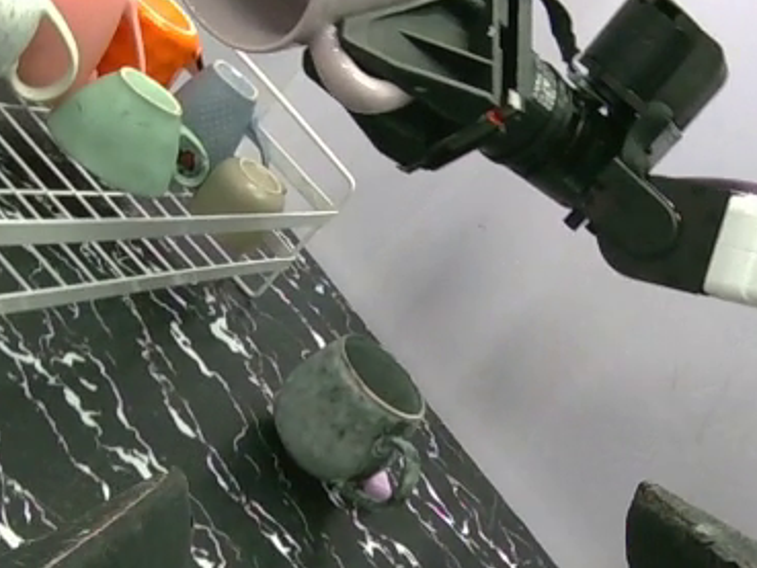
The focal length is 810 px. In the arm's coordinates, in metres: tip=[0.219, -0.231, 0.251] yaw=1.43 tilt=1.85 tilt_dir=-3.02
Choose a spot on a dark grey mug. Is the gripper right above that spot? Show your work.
Dark grey mug: pixel (349, 407)
Going straight down, the gripper lands: below the image
Offset right in the image: about 0.080 m
Offset up in the image: about 0.347 m
Image right, in the arm's axes = (cos(yaw), sin(yaw)) = (cos(1.43), sin(1.43)) = (0.140, 0.990)
Image up, in the arm's axes = (-sin(yaw), cos(yaw)) = (-0.990, 0.140)
Move = offset right * image right + offset up * image up = 0.080 * (0.140, 0.990) + 0.347 * (-0.990, 0.140) = (-0.332, 0.128) m
Target = tip + move = (0.219, -0.231) + (-0.332, 0.128) = (-0.113, -0.103) m
Length of the move = sqrt((-0.332)^2 + 0.128^2) = 0.356 m
Lined up (within 0.02 m)? 0.356 >= 0.02, so no
